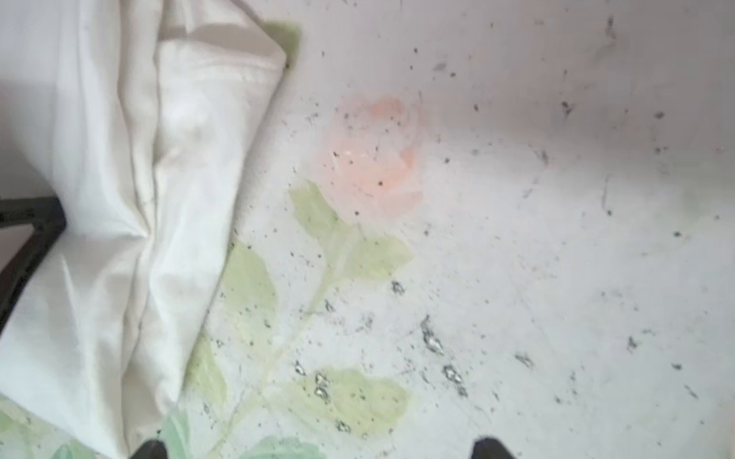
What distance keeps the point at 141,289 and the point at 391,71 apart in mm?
138

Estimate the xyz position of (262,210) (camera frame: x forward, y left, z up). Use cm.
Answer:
(20.0, 4.5, 0.7)

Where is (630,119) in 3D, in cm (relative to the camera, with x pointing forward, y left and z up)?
(16.4, -8.5, 3.4)

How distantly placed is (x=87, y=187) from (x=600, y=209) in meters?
0.199

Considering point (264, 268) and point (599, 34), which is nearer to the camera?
point (599, 34)

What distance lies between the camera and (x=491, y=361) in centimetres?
19.0

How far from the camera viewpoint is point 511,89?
6.68 inches

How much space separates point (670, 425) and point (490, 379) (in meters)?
0.059

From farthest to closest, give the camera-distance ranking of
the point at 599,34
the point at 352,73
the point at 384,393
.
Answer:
the point at 384,393 → the point at 352,73 → the point at 599,34

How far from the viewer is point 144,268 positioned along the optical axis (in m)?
0.205

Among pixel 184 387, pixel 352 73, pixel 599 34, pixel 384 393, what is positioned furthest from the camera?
pixel 184 387

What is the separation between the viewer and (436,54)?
173 millimetres

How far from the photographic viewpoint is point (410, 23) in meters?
0.173

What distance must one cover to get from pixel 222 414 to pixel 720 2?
238 mm

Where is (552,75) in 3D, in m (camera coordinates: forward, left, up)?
(0.166, -0.062, 0.049)

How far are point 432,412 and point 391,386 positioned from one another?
0.059 feet

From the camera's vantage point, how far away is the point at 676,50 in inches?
6.17

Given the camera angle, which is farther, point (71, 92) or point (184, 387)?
point (184, 387)

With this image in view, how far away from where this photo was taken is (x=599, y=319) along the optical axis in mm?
178

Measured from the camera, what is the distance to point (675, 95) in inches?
6.27

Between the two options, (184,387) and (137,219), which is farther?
(184,387)

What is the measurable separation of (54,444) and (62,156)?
15.6cm

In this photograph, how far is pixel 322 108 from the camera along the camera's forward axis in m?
0.186
